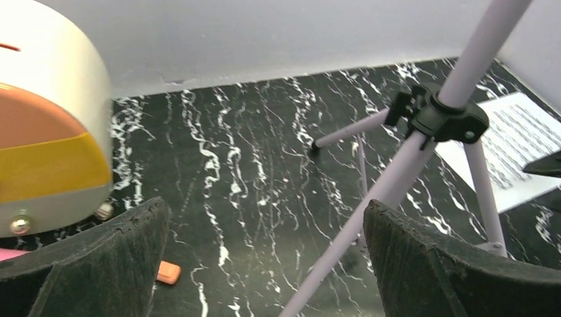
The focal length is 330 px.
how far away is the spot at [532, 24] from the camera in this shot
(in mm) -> Looking through the camera, the spot at [532, 24] is about 764 mm away.
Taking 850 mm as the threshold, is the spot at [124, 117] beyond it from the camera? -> No
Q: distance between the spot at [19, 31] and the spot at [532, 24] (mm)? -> Measured point to point, the spot at [19, 31] and the spot at [532, 24] are 954 mm apart.
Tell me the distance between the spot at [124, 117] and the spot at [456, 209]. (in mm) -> The estimated distance from the spot at [456, 209] to the spot at [124, 117] is 581 mm.
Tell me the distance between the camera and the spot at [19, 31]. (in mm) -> The depth of the spot at [19, 31] is 326 mm.
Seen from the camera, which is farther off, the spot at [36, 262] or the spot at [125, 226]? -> Comparing the spot at [36, 262] with the spot at [125, 226], the object at greater depth is the spot at [125, 226].
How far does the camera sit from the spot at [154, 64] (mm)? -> The distance from the camera to the spot at [154, 64] is 619 mm.
